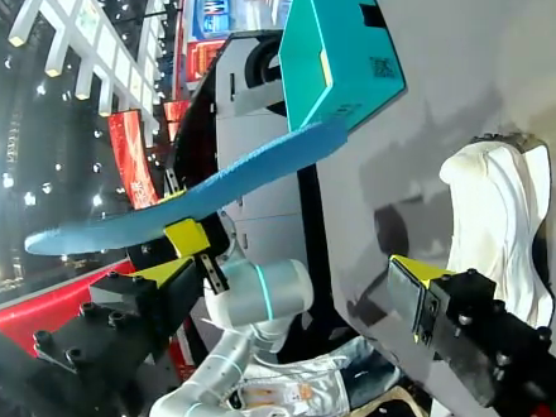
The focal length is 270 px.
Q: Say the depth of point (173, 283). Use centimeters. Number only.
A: 9.3
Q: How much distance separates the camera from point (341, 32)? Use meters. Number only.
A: 0.369
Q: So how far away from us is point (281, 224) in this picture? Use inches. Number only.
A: 107.9
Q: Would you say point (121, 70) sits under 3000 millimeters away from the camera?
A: no
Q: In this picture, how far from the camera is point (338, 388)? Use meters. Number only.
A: 1.086
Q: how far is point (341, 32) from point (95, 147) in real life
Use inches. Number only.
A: 261.1
